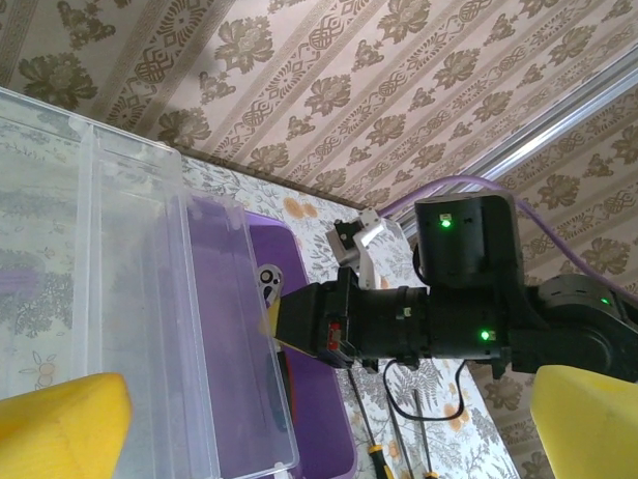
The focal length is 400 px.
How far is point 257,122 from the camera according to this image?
1.798 feet

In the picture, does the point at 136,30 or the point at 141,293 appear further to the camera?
the point at 136,30

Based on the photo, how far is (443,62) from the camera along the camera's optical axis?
56.2 cm

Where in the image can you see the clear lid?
[143, 304]

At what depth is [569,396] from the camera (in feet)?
0.259

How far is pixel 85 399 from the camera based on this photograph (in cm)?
8.0

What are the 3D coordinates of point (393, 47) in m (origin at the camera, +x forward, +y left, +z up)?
(0.512, -0.094, 0.245)

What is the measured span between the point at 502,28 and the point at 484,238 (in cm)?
41.4

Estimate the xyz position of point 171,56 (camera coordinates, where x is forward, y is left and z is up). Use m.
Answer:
(0.429, 0.157, 0.195)

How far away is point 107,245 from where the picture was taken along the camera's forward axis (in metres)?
0.245

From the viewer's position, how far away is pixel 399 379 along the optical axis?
22.78 inches

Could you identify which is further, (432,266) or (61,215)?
(61,215)

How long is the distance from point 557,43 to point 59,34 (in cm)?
64.9

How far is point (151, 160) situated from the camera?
0.975ft

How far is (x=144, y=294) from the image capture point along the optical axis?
0.246 metres

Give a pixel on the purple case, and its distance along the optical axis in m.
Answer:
[319,418], 0.366 m

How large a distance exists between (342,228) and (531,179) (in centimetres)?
57.3

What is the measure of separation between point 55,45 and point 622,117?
0.829 metres

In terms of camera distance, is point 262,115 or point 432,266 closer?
point 432,266
